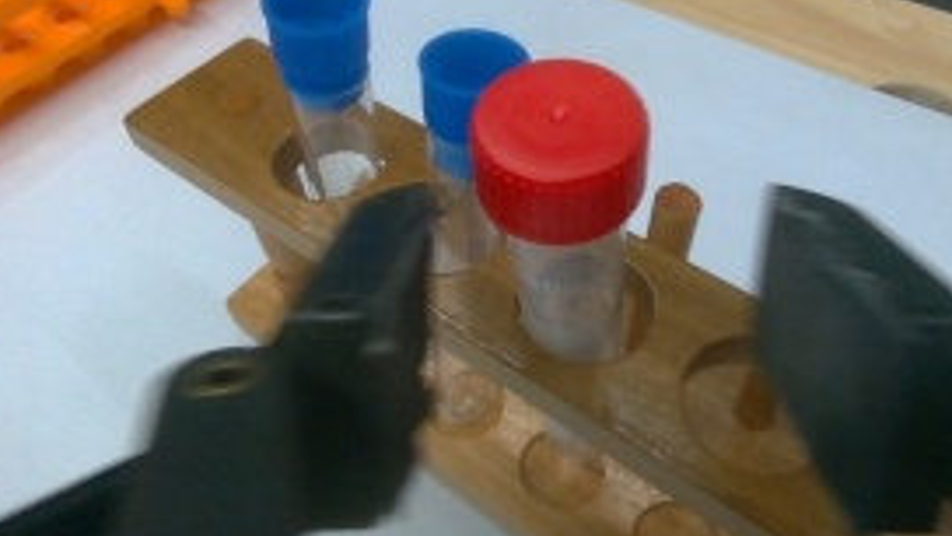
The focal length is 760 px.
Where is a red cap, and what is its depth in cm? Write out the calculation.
Location: (561, 124)
Edge pixels: (558, 61), (558, 243)
Apparent span = 243 - 61 = 182 px
Actual span ≈ 2.2 cm
Depth = focal length · actual span / apparent span = 760 · 2.2 / 182 = 9.2 cm
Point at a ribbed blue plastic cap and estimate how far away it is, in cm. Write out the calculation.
Location: (316, 1)
Edge pixels: (271, 40), (365, 40)
Apparent span = 365 - 271 = 94 px
Actual span ≈ 1.4 cm
Depth = focal length · actual span / apparent span = 760 · 1.4 / 94 = 11.3 cm
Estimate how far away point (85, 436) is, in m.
0.203
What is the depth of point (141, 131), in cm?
15.7
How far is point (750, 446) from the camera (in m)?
0.109
